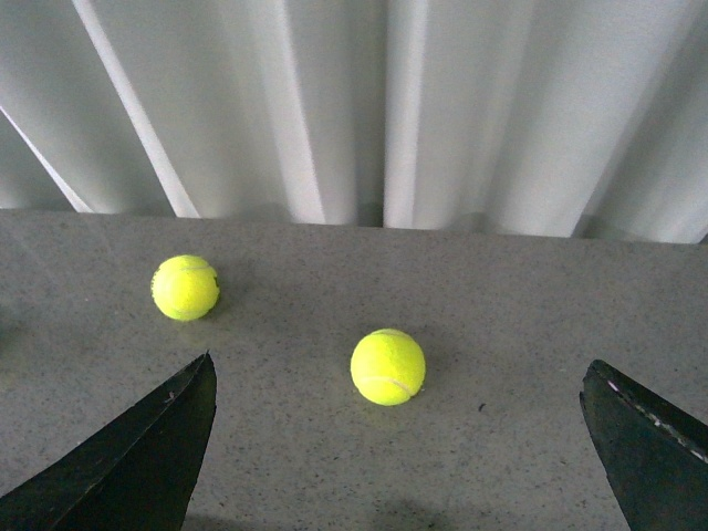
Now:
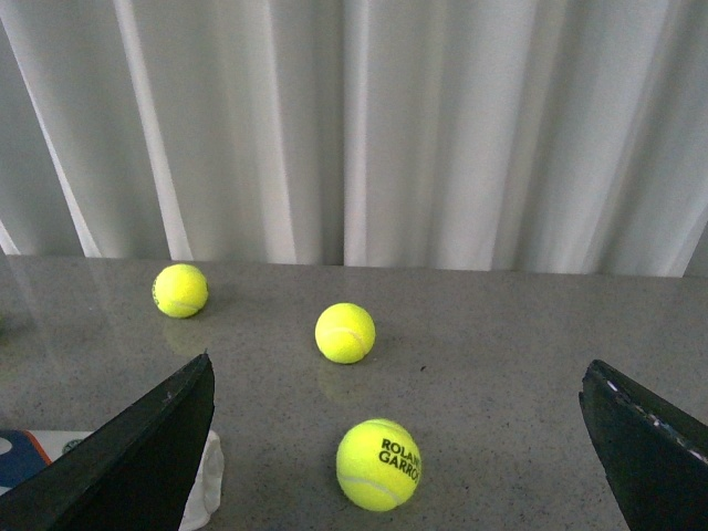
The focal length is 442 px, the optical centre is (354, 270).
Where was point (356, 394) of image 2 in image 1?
[401, 447]
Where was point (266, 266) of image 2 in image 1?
[288, 228]
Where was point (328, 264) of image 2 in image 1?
[364, 225]
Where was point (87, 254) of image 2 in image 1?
[78, 209]
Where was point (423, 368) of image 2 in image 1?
[481, 407]
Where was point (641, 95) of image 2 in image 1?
out of view
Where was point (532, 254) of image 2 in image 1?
[626, 212]
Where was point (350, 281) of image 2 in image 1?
[392, 255]
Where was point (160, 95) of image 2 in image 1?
[117, 21]
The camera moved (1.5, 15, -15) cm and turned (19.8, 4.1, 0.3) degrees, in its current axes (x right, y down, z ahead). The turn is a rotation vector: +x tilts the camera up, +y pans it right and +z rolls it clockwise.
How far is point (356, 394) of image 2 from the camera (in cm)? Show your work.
Match in image 1: (401, 447)
Lens distortion: small
With the camera's turn undone = (401, 447) rotated by (-19.8, -4.1, -0.3) degrees = (378, 661)
Disparity in y = 661 - 394 = 267 px
Pixels from centre = 661 - 270 = 391 px
Depth = (focal length · move down - pixels from centre · move ahead) / disparity = (442 · 15 - 391 · (-15)) / 267 = (6630 - (-5865)) / 267 = 12495 / 267 = 46.8 cm
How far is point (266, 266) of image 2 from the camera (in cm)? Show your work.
Match in image 1: (288, 228)
Lens distortion: small
With the camera's turn undone = (288, 228) rotated by (-19.8, -4.1, -0.3) degrees = (253, 384)
Disparity in y = 384 - 266 = 118 px
Pixels from centre = 384 - 270 = 114 px
Depth = (focal length · move down - pixels from centre · move ahead) / disparity = (442 · 15 - 114 · (-15)) / 118 = (6630 - (-1710)) / 118 = 8340 / 118 = 70.7 cm
